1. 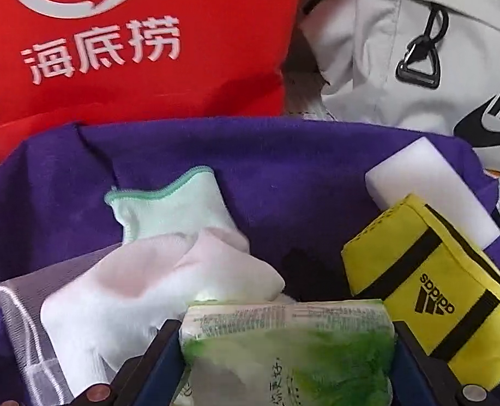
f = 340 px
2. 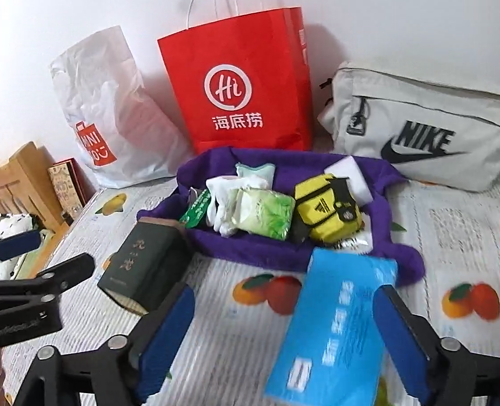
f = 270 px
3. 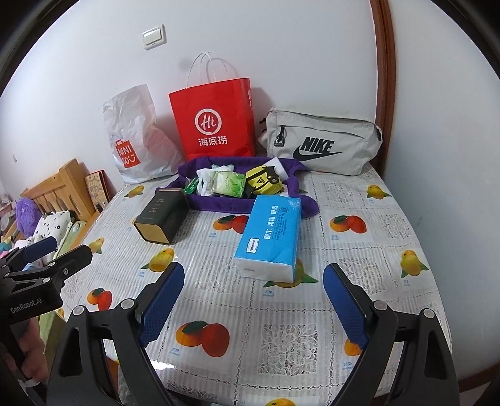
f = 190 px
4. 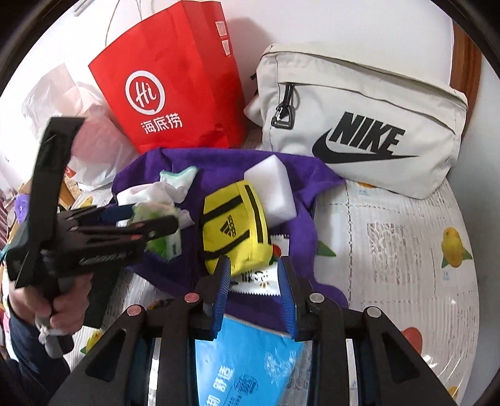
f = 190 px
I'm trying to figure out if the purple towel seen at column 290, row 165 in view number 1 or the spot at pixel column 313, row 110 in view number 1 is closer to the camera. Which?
The purple towel seen at column 290, row 165 in view number 1
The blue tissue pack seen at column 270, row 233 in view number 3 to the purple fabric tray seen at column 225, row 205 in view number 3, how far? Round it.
6in
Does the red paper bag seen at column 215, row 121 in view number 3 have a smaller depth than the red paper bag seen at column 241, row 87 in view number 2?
No
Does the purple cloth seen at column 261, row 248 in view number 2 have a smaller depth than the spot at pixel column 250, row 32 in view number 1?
No
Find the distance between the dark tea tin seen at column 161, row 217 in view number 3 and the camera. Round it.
14in
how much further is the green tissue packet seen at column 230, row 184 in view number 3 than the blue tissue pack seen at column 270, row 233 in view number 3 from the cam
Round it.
6in
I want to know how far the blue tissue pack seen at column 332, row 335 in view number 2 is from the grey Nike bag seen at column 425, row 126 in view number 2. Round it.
13in
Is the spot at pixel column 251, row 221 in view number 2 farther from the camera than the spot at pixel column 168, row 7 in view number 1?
Yes
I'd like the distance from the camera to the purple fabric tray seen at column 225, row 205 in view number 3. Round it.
17in
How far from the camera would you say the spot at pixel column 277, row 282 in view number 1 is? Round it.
5in
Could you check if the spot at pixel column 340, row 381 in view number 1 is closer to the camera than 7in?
Yes
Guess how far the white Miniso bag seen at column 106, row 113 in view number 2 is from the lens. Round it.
17in
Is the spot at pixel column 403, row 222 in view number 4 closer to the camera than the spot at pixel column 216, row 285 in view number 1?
No
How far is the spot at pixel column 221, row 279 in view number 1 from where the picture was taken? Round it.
5in
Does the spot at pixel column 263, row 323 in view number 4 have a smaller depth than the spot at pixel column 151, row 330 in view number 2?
No
